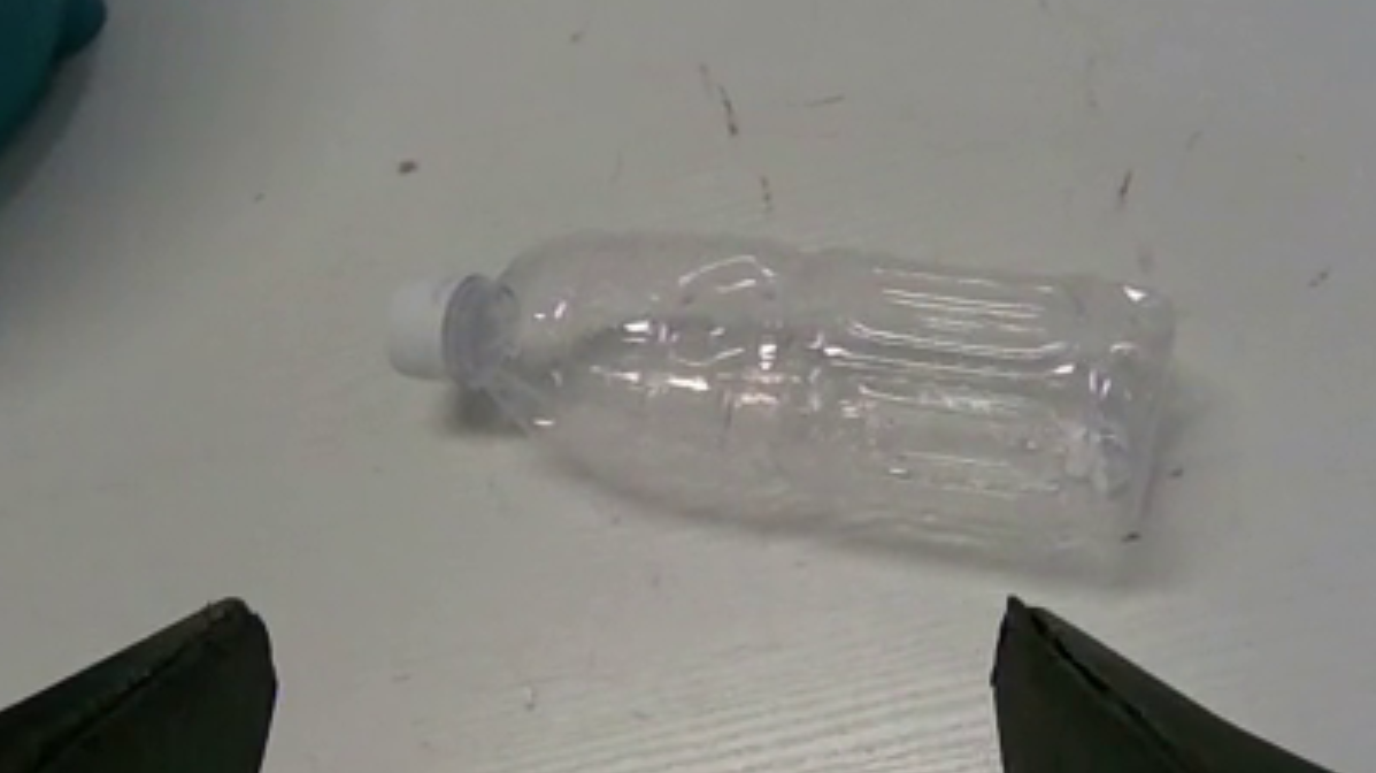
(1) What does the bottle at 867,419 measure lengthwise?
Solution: close to 0.205 m
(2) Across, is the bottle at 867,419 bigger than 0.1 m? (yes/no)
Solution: No.
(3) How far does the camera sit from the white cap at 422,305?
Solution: 0.377 m or so.
